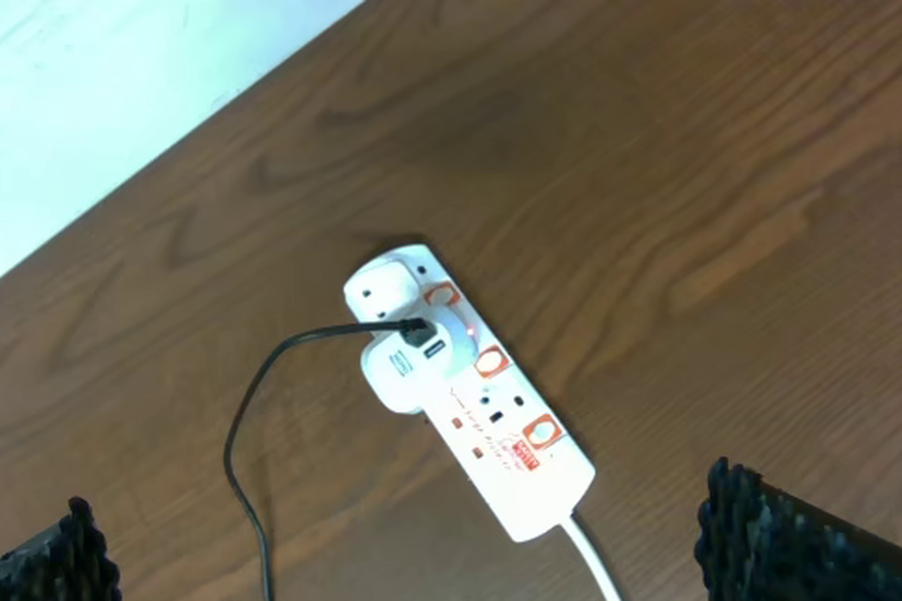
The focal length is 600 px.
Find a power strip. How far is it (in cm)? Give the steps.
Pixel: (440, 370)
Opposite edges: (478, 486), (560, 424)
Size in the image = √((560 - 478)² + (486 - 424)²) = 103 px
Physical size ≈ 6.5 cm
Depth = focal length · physical size / size in the image = 600 · 6.5 / 103 = 37.9 cm
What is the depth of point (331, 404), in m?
0.433
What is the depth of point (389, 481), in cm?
41.1
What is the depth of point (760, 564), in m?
0.074
